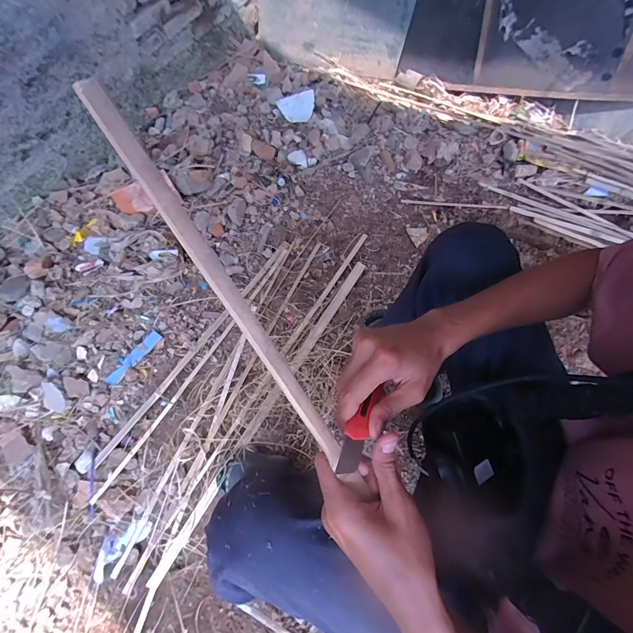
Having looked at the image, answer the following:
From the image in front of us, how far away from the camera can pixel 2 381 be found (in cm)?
98.6

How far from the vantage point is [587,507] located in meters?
0.31

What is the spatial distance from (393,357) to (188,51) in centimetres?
166.7

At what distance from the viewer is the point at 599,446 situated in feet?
1.08

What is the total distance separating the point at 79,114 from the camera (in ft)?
3.98

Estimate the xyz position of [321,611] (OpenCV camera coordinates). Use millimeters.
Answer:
(5, 298, 343)

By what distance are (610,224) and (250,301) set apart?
1.14 meters

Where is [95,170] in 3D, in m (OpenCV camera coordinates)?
(-0.866, -0.572, 1.329)

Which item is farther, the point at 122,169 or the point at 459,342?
the point at 122,169

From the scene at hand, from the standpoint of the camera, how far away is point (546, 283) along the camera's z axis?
409 mm

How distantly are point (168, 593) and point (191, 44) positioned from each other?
186.0 cm

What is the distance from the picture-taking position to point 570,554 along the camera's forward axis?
1.011ft

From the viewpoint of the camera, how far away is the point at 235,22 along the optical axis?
4.864ft

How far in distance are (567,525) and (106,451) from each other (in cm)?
100.0

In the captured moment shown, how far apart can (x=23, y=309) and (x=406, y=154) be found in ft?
4.47

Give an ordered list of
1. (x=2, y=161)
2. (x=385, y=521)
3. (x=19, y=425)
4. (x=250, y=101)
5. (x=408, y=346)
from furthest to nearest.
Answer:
(x=250, y=101) > (x=2, y=161) > (x=19, y=425) > (x=408, y=346) > (x=385, y=521)

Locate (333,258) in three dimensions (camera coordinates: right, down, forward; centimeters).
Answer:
(5.5, -19.1, 111.4)

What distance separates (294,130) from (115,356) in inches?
40.86

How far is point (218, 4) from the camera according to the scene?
139.3 cm

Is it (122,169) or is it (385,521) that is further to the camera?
(122,169)

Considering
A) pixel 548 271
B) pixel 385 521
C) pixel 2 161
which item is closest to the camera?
pixel 385 521

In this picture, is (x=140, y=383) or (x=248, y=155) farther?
(x=248, y=155)

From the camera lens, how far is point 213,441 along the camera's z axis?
883 millimetres
